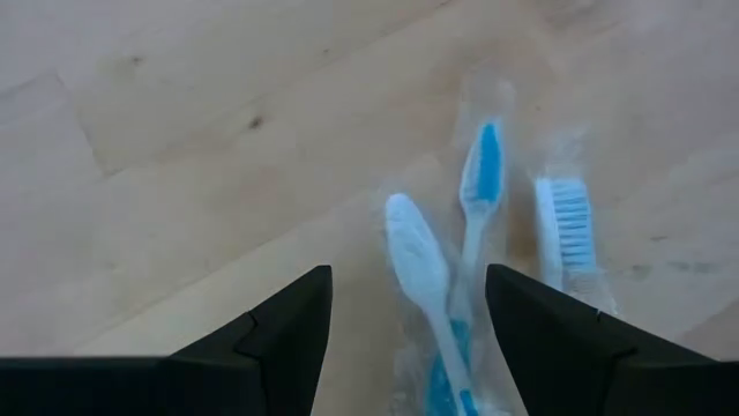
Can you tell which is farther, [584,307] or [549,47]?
[549,47]

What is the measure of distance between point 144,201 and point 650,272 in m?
0.171

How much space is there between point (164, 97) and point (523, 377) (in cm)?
14.1

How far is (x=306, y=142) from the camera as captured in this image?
5.10 inches

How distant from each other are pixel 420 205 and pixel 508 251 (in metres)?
0.033

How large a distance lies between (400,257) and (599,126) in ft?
0.286

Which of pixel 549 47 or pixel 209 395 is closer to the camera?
pixel 209 395

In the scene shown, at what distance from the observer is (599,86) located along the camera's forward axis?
13.6 cm

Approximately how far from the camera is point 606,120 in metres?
0.134

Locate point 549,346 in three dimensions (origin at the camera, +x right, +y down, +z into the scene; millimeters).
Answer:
(35, 27, 74)

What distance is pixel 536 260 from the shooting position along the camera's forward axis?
12.3 cm

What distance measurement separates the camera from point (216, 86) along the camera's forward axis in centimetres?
13.3

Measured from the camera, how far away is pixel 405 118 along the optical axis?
132mm

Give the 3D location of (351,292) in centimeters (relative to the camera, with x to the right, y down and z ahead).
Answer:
(-0.7, 2.6, 12.0)

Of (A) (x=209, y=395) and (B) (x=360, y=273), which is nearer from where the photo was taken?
(A) (x=209, y=395)

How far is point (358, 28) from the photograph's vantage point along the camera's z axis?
0.455 feet

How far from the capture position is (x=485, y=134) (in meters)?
0.127

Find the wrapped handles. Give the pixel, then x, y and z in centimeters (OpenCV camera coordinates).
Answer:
[437, 310], at (2.0, 3.0, 11.4)
